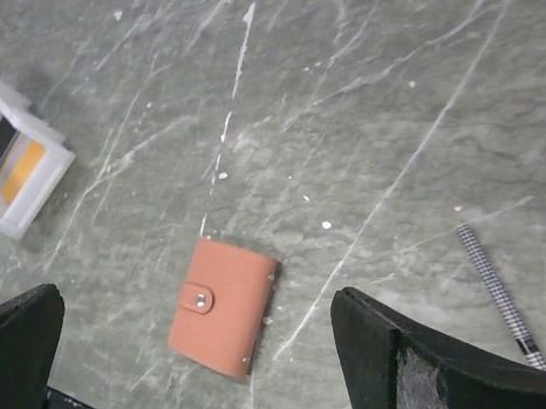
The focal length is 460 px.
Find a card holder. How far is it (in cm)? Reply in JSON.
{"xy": [224, 293], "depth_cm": 39.4}
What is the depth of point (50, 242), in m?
0.534
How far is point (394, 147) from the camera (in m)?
0.366
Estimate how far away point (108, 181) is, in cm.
50.7
